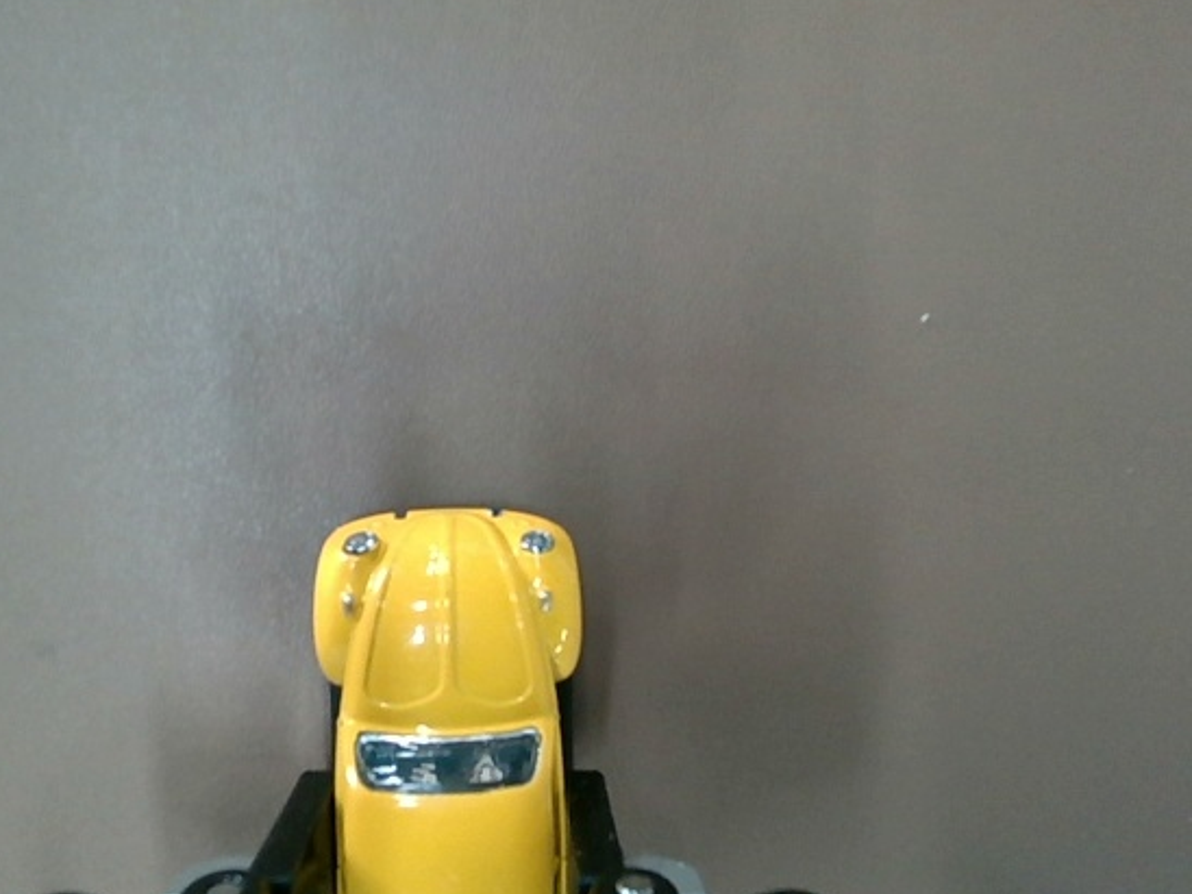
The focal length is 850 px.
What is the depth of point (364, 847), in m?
0.133
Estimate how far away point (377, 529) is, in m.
0.150
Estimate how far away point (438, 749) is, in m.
0.134
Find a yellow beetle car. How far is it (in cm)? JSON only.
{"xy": [444, 607], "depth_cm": 13.9}
